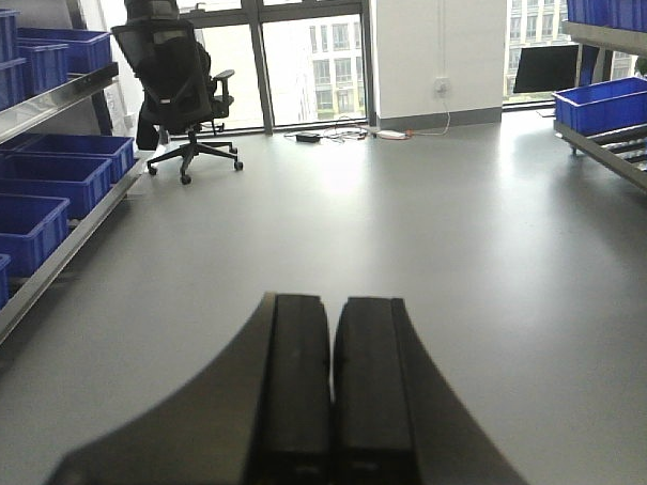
Determine whether the black office chair at pixel 175,84 or the spot at pixel 39,51 is closer to the camera.
Answer:
the spot at pixel 39,51
In this picture, how far from the camera is the spot at pixel 353,276 in metres?
Answer:
2.07m
How far is the black office chair at pixel 175,84 to the spot at pixel 14,67 in metres?
Answer:
1.40m
Depth-wise, the spot at pixel 367,422 or the spot at pixel 14,67: which comes first?
Answer:
the spot at pixel 367,422
